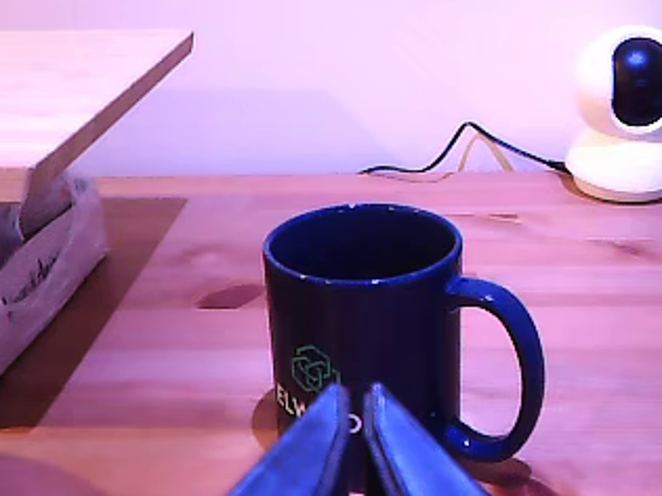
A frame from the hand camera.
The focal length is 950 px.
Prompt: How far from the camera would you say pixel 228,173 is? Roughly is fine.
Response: about 0.76 metres

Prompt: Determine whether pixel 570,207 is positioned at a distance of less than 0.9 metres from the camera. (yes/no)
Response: yes

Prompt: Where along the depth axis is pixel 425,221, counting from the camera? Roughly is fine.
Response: about 0.40 metres

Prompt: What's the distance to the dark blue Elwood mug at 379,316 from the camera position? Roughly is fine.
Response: about 0.35 metres

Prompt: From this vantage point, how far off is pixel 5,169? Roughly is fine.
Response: about 0.37 metres

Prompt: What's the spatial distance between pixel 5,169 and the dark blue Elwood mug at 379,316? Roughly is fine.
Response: about 0.16 metres

